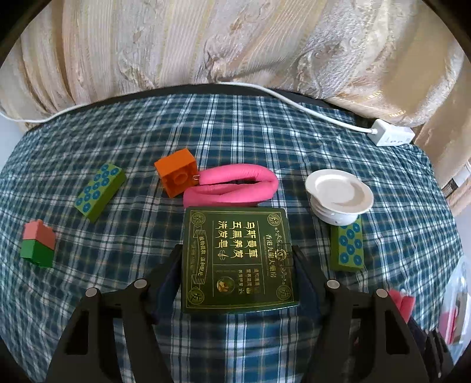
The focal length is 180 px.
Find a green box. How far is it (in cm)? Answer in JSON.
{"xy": [90, 202], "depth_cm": 12.8}
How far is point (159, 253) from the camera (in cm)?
12.7
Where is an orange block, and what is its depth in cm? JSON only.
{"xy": [177, 169], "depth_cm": 13.6}
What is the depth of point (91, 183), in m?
0.140
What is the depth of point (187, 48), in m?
0.214
